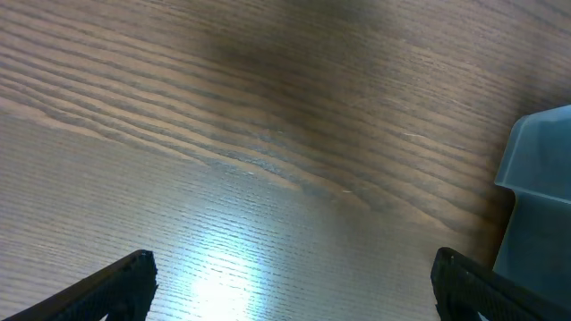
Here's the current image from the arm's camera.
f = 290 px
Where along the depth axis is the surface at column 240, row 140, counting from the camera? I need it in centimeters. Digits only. 23.3
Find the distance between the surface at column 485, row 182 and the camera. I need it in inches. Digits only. 10.0
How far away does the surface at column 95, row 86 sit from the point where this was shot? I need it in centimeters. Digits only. 22.2
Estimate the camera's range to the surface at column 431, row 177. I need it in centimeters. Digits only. 24.8
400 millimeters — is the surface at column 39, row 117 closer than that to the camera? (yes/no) yes
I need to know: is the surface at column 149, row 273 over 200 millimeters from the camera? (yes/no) no
